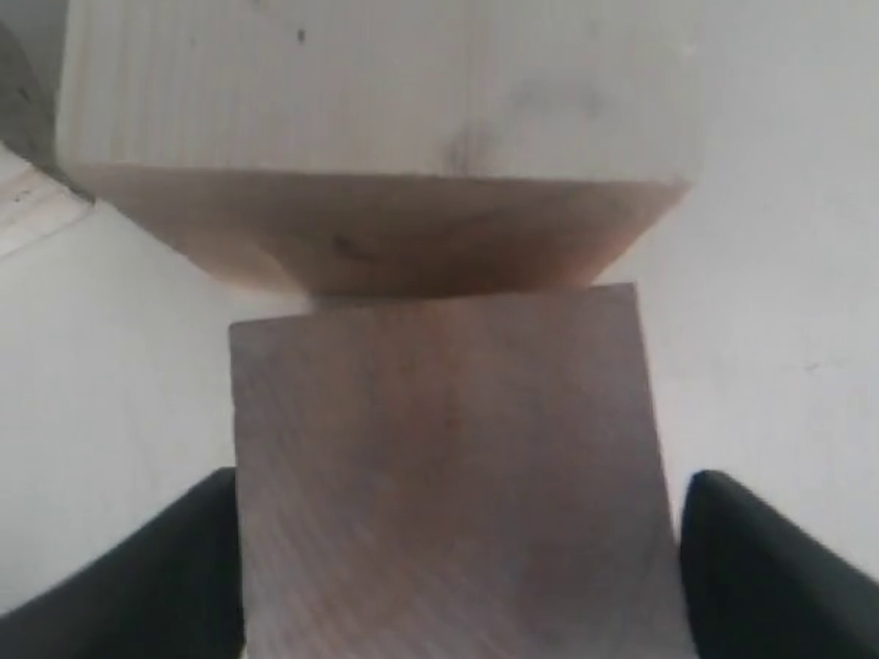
<question>how far should the hand go to the side and up or down to be in front of the second-largest cube at pixel (449, 497)</question>
<answer>left: 0.2 cm, up: 1.5 cm</answer>
<question>What is the depth value of the second-largest cube at pixel (449, 497)?
(A) 4.8 cm (B) 9.7 cm</question>
<answer>(B) 9.7 cm</answer>
